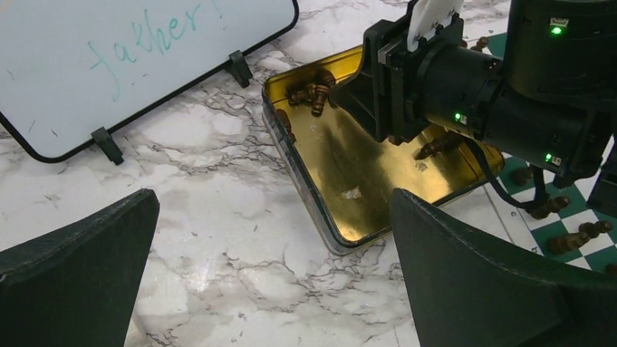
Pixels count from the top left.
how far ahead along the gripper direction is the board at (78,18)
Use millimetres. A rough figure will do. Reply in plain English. Depth-wise, along the approach, the board at (78,18) lies in front of the fingers by 210 mm.
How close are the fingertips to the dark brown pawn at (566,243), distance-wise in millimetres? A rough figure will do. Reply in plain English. The distance separating the dark brown pawn at (566,243) from the fingertips is 328 mm.
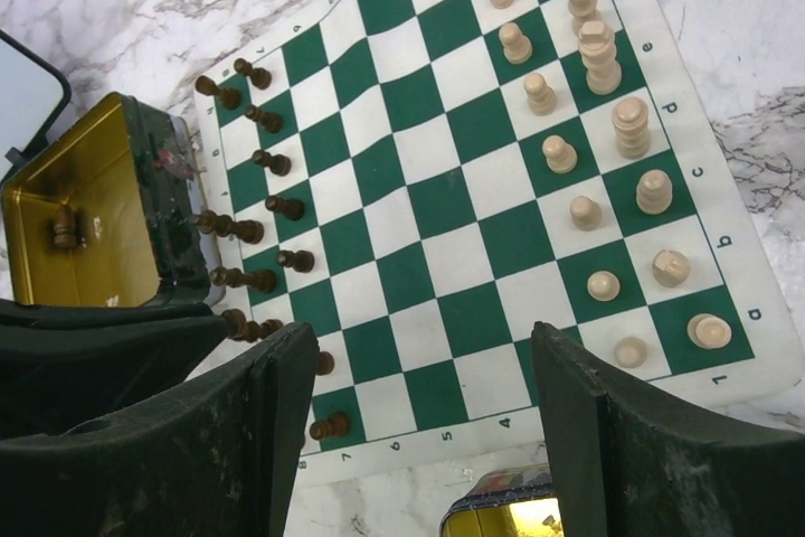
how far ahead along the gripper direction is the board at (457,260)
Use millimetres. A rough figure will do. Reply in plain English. Depth-wise, along the approach, the board lies in front of the fingers by 113 mm.
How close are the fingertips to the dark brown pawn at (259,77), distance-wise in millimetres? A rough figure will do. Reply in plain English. The distance separating the dark brown pawn at (259,77) from the fingertips is 302 mm.
